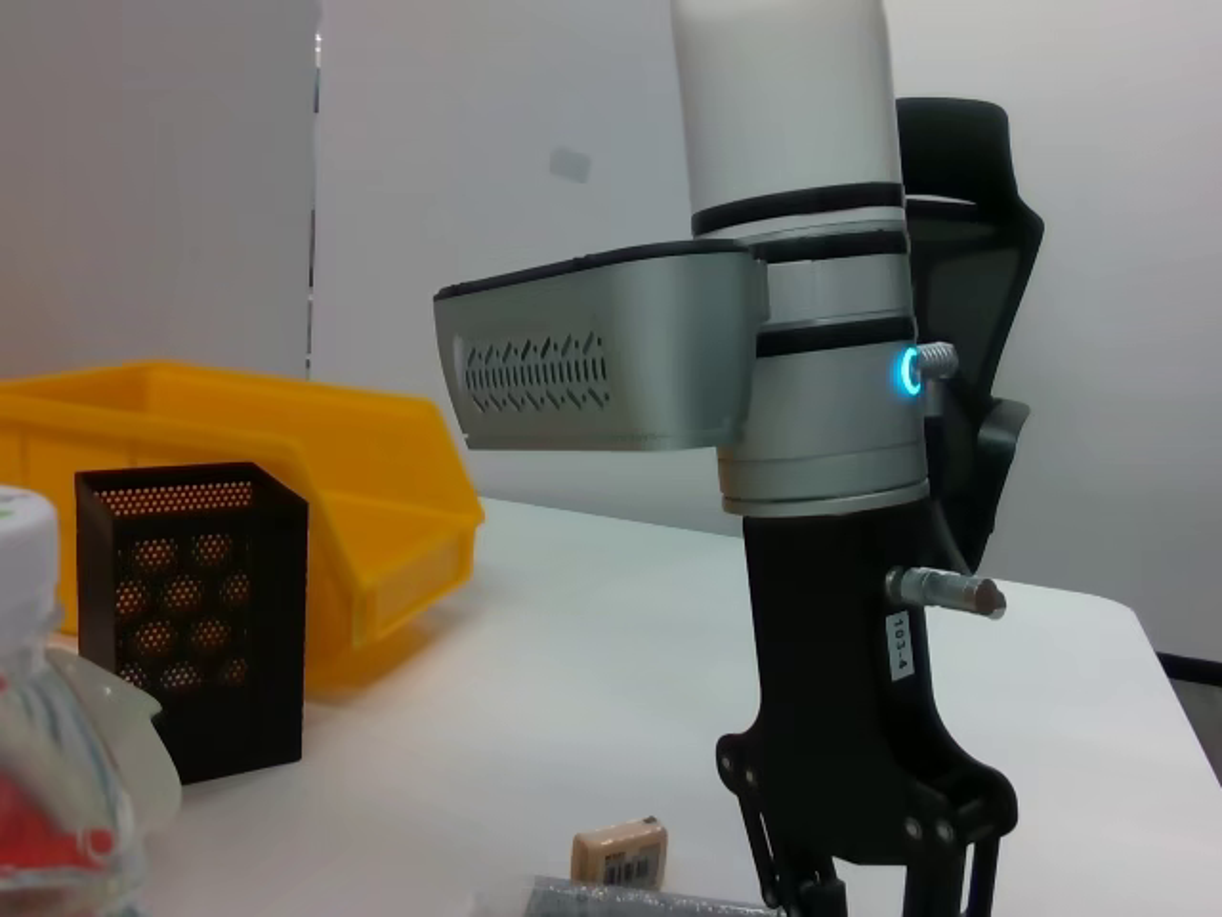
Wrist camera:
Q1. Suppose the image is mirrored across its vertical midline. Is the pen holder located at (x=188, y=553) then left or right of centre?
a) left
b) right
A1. b

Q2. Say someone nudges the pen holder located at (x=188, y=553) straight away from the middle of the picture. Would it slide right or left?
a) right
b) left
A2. b

